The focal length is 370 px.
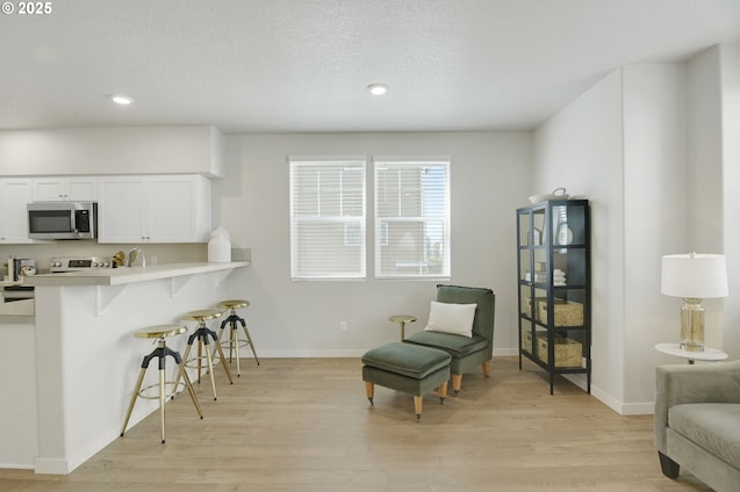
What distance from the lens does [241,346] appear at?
165 inches

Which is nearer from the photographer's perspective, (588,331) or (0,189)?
(588,331)

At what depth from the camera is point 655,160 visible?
2.89 metres

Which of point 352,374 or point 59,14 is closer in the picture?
point 59,14

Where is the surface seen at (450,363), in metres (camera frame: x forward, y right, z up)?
(3.27, 0.70, -1.04)

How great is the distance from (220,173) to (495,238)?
132 inches

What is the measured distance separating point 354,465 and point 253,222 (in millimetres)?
3044

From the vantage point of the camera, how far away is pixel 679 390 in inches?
83.8

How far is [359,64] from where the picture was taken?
2754 millimetres

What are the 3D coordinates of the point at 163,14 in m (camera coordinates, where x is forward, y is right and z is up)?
(2.14, -1.19, 1.33)

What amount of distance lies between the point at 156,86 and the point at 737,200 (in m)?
4.45

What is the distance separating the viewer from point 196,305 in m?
3.89

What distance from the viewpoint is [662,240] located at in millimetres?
2895

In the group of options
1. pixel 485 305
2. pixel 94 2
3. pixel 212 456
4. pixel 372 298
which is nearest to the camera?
pixel 94 2

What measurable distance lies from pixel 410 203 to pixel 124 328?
10.2 ft

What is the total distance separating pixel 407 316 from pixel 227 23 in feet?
10.8

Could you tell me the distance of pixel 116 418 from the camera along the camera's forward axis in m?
2.69

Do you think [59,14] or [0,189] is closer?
[59,14]

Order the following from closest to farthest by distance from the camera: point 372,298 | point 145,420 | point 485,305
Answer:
point 145,420 < point 485,305 < point 372,298

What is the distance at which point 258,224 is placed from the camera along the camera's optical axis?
14.8 feet

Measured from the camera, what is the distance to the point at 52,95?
3.26m

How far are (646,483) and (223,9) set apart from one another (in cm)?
360

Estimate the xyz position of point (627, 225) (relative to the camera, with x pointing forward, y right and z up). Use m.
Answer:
(2.89, 2.00, 0.16)
